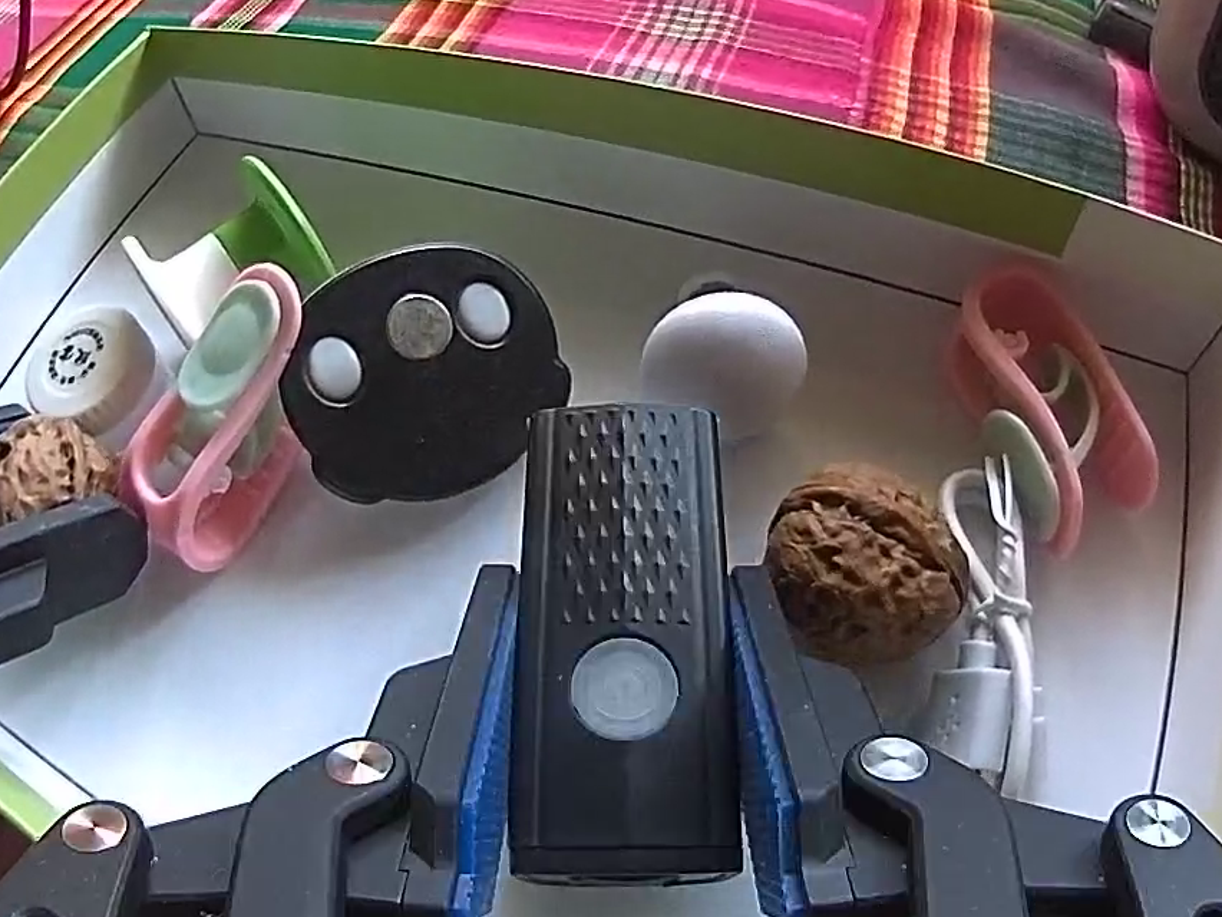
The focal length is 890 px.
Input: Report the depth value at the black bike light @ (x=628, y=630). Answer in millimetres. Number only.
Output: 103
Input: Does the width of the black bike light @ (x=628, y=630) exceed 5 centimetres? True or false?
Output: False.
